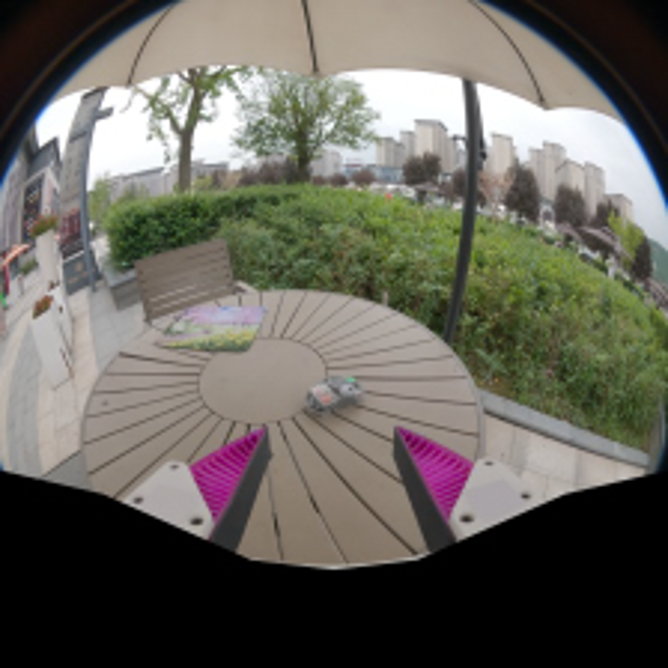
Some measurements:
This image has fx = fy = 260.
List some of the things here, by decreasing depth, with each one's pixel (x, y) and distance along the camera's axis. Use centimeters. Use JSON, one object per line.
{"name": "brown wooden chair", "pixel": [171, 281], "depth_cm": 104.1}
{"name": "colorful magazine", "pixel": [204, 329], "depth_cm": 61.9}
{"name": "gray toy car", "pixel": [335, 392], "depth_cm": 42.3}

